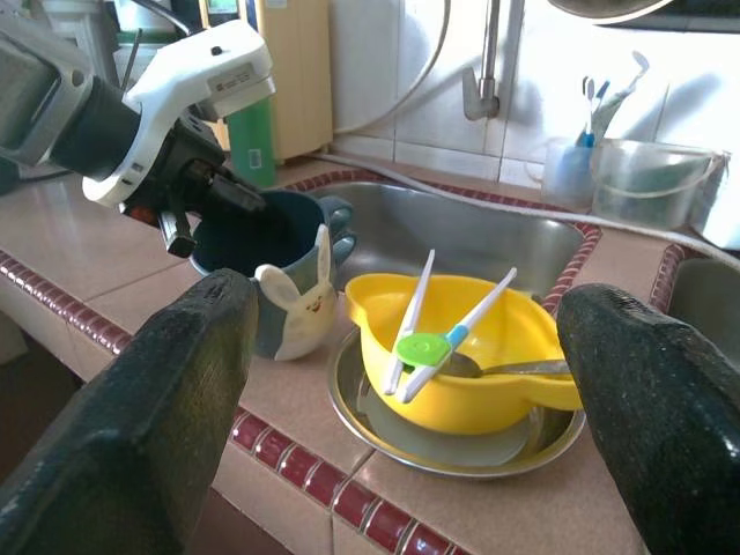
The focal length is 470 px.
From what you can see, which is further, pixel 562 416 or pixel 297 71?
pixel 297 71

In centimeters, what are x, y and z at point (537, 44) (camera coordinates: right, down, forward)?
(22.0, -29.8, 61.2)

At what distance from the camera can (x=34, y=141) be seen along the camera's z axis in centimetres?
20.4

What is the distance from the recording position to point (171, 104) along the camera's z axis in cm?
22.3

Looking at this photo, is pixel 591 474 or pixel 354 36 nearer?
pixel 591 474

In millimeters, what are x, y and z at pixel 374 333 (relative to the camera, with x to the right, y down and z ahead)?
(2, 37, 272)

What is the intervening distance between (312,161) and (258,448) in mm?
609

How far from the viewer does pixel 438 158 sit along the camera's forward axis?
75.7 centimetres

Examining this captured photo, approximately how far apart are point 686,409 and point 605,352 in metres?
0.02

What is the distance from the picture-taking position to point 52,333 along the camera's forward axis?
1.366ft

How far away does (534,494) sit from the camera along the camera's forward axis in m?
0.23

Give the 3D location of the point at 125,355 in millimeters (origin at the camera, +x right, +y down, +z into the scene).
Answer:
(-34, 12, 65)

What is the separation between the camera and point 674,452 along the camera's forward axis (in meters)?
0.06

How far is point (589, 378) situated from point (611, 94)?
0.54m

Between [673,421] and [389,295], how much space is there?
23.8 centimetres

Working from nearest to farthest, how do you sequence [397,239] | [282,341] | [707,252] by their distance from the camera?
[282,341] < [707,252] < [397,239]

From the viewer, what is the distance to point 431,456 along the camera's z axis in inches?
9.15

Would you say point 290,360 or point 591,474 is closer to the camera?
point 591,474

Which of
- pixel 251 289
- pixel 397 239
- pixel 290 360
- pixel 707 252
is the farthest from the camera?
pixel 397 239

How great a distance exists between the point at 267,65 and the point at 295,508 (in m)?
0.23

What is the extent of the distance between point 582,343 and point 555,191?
1.856 feet

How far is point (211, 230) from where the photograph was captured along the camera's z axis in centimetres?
28.3

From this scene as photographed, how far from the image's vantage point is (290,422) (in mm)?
271
